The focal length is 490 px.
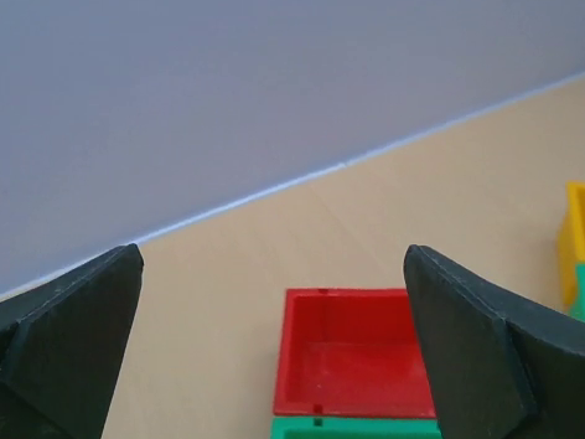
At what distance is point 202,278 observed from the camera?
57.0 cm

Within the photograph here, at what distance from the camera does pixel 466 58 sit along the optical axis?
68.7 centimetres

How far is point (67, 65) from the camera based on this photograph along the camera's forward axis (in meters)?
0.446

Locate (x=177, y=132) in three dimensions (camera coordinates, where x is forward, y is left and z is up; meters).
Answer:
(0.548, 0.130, 0.100)

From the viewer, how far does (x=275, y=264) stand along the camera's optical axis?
0.576 meters

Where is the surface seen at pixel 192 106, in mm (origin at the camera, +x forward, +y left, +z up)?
(535, 111, 126)

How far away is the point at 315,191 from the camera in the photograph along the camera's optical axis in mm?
663

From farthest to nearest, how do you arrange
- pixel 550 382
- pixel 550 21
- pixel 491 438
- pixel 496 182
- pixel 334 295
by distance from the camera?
pixel 550 21
pixel 496 182
pixel 334 295
pixel 491 438
pixel 550 382

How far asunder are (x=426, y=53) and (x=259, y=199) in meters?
0.299

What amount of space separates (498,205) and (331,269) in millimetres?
236

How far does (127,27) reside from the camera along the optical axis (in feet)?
1.473

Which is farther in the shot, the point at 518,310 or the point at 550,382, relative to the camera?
the point at 518,310

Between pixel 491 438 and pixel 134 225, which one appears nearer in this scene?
pixel 491 438

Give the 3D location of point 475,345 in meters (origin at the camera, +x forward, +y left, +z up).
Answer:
(0.097, -0.036, -0.025)

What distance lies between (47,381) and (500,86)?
803 mm

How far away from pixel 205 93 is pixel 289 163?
0.555 ft

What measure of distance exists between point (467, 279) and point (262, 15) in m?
0.460

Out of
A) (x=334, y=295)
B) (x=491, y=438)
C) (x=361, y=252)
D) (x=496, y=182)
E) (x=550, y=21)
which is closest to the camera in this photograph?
(x=491, y=438)

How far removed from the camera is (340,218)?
623 millimetres

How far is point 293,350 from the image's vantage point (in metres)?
0.419

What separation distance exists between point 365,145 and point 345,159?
0.118ft

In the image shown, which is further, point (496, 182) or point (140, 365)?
point (496, 182)

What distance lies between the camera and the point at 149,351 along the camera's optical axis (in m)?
0.505
